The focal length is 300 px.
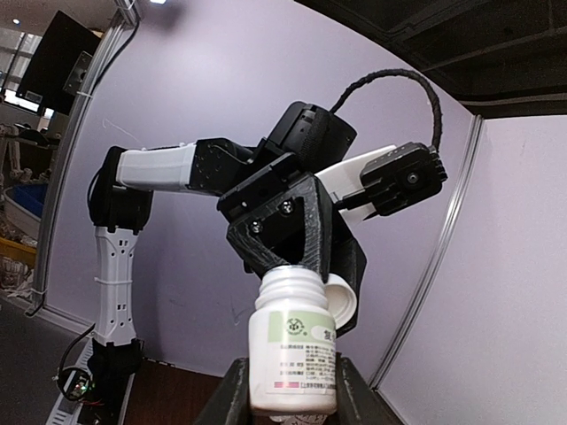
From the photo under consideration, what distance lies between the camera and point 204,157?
0.30m

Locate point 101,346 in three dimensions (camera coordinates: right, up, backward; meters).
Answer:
(-0.300, -0.219, -0.385)

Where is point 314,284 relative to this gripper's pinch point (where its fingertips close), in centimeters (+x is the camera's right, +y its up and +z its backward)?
(0.7, 3.0, -0.5)

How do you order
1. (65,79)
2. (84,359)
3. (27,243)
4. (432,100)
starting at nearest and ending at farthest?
1. (432,100)
2. (84,359)
3. (65,79)
4. (27,243)

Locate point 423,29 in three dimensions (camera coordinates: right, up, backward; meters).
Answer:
(1.324, 1.761, -2.360)

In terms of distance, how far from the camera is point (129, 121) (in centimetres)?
56.8

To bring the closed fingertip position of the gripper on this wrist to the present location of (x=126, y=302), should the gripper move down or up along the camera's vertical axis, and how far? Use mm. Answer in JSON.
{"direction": "down", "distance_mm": 94}

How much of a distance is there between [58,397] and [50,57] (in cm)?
71.9

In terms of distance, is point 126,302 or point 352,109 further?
point 352,109

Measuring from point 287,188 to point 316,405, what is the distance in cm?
13.6

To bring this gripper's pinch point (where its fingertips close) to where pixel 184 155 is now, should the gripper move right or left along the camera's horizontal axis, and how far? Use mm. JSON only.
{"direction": "left", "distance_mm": 120}

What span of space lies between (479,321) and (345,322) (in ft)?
2.38

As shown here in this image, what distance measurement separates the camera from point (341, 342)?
806 millimetres

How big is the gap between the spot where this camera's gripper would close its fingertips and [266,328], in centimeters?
2.3

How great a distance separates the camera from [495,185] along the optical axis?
71.9 cm

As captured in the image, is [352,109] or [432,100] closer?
[432,100]

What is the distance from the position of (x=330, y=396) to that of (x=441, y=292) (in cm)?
86.6

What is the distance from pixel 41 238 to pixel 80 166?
0.655 feet

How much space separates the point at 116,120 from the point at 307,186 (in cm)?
57.5

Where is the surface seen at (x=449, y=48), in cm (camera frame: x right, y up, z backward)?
(171.5, 172.2, -255.6)

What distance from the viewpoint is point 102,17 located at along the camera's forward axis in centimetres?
265.3

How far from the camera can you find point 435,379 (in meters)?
0.67

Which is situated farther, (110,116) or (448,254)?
(448,254)

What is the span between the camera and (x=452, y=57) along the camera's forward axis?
267.1 centimetres

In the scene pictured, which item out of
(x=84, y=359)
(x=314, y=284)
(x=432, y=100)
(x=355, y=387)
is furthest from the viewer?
(x=84, y=359)

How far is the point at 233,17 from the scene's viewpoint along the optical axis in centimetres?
58.8

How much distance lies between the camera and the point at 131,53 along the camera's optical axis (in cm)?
54.1
